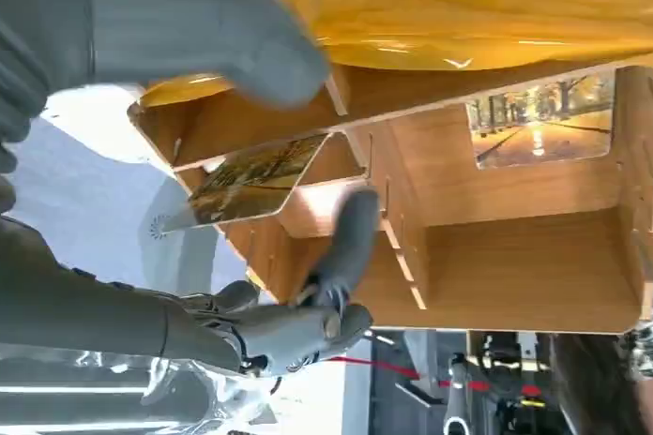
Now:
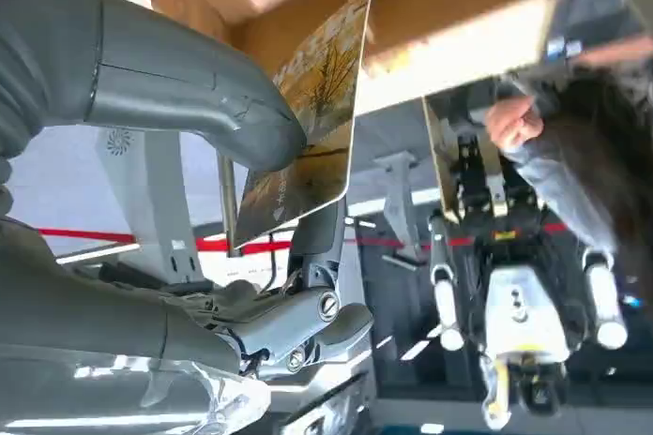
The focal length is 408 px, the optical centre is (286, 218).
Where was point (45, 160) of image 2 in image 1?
[90, 215]
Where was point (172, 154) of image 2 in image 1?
[207, 247]
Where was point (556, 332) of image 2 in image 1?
out of view
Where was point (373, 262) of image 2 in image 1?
[385, 386]
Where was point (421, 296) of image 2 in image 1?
[430, 430]
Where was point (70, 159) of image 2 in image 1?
[113, 219]
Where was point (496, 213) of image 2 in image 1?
[525, 370]
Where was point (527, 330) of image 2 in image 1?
out of view
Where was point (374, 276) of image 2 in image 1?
[383, 398]
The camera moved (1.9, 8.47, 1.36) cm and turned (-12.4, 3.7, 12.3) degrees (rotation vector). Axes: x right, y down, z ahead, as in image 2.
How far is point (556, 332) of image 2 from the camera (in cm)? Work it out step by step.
Match in image 1: out of view, so can't triangulate
Depth by eye ≈ 158.4 cm
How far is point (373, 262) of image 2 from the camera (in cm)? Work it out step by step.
Match in image 1: (385, 386)
Lens distortion: small
With the camera's turn undone = (385, 386) rotated by (12.4, -3.7, -12.3) degrees = (375, 269)
Disparity in y = 269 - 262 = 7 px, too small to triangulate
Depth by eye ≈ 624.6 cm
